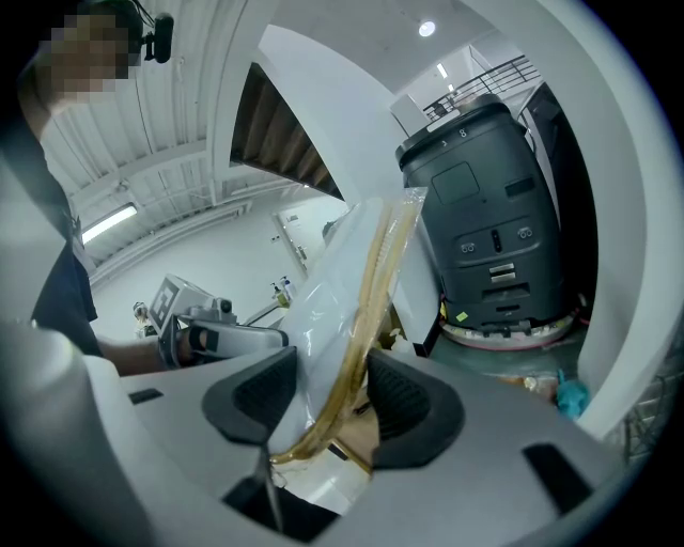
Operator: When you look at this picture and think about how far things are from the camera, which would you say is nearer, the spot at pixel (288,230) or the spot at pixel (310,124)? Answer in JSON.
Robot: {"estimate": "spot at pixel (310,124)"}
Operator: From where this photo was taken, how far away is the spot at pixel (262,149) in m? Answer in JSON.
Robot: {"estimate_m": 1.722}
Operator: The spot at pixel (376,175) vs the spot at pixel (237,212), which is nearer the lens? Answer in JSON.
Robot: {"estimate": "spot at pixel (376,175)"}
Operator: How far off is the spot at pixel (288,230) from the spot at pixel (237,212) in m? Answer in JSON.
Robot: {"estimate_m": 1.119}
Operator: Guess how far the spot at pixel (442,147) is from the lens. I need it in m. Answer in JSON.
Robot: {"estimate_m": 0.439}
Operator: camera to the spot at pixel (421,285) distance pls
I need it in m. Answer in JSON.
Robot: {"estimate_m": 0.841}
